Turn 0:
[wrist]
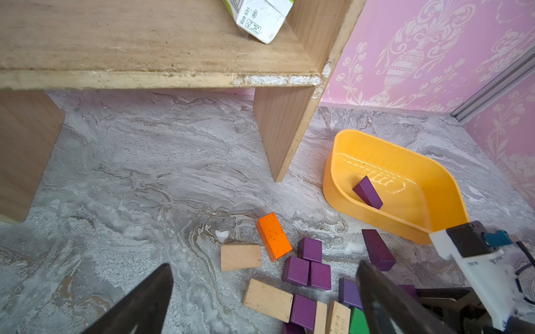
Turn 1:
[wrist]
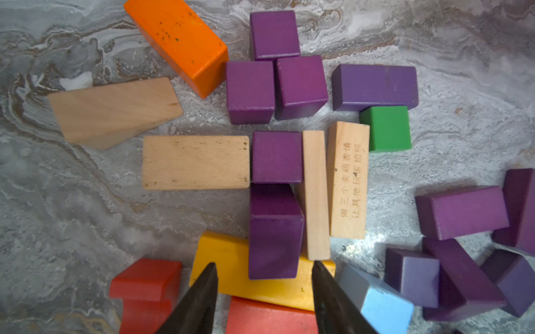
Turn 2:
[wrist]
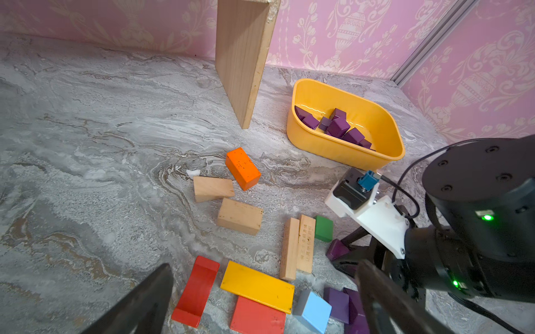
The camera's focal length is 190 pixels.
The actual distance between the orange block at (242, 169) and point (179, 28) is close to 0.380 metres.
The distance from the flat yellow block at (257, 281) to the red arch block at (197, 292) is 0.070 metres.
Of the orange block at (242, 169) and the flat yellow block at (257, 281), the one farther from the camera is the orange block.
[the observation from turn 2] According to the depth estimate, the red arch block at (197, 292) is 0.214 metres from the camera.
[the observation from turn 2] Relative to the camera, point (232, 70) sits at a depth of 0.370 metres.
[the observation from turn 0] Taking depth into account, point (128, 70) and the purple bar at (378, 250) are 0.394 metres apart.
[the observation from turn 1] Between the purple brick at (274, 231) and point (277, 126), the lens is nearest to the purple brick at (274, 231).
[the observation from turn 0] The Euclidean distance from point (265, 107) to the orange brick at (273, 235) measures 0.223 metres.
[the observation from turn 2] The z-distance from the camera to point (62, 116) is 0.297 metres.
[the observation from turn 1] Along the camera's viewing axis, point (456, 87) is 0.161 metres out.
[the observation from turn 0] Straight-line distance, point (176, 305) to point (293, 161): 0.296 metres.
